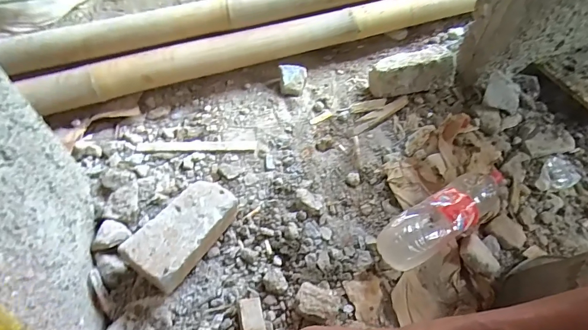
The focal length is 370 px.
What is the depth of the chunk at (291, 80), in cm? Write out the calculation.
Endpoints: (292, 64), (292, 96)
Actual size ≈ 8.3 cm
Apparent size = 96 - 64 = 32 px
Distance = focal length × actual size / apparent size = 370 × 8.3 / 32 = 96.0 cm
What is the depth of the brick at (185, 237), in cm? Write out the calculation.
Endpoints: (140, 274), (226, 189)
Actual size ≈ 22.5 cm
Apparent size = √((226 - 140)² + (274 - 189)²) = 121 px
Distance = focal length × actual size / apparent size = 370 × 22.5 / 121 = 68.8 cm
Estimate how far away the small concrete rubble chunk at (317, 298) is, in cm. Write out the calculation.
Endpoints: (295, 295), (338, 310)
Actual size ≈ 7.9 cm
Apparent size = √((338 - 295)² + (310 - 295)²) = 46 px
Distance = focal length × actual size / apparent size = 370 × 7.9 / 46 = 63.5 cm
